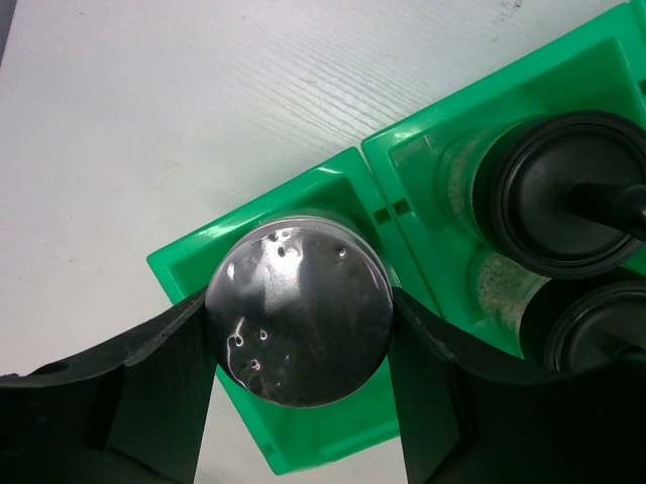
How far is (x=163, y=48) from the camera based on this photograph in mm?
250

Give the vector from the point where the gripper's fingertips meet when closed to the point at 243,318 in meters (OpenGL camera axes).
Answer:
(-0.017, -0.004, 0.031)

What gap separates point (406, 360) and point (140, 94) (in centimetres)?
24.3

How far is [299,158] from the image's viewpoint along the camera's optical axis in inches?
10.08

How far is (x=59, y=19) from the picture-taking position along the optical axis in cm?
25.3

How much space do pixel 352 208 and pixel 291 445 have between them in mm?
144

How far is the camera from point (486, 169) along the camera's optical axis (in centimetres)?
15.4

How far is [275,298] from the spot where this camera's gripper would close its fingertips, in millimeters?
33

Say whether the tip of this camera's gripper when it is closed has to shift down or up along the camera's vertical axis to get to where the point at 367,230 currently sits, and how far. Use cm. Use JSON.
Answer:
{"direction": "up", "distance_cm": 2.5}

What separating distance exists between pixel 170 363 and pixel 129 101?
0.734 feet

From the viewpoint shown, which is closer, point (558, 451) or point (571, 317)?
point (558, 451)

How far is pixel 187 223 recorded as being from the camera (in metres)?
0.272

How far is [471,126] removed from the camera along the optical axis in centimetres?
18.3

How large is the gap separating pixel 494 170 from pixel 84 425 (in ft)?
0.474

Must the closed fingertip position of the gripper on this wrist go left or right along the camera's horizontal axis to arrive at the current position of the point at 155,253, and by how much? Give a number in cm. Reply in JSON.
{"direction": "left", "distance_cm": 7.6}

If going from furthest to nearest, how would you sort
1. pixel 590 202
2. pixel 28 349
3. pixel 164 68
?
pixel 28 349
pixel 164 68
pixel 590 202

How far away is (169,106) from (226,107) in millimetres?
39

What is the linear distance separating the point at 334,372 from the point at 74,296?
0.841 ft

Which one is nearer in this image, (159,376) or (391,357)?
(159,376)

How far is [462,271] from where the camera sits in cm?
25.9

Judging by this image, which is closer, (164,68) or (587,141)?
(587,141)

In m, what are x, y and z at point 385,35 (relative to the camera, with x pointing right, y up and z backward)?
(0.040, 0.128, -0.236)

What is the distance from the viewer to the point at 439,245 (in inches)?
10.03

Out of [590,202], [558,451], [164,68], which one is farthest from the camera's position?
[164,68]

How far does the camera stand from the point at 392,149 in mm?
175

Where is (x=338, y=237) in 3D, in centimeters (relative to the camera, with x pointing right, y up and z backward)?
(0.6, 0.3, -11.6)

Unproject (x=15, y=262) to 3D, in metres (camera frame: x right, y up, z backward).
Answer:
(-0.227, -0.011, -0.292)
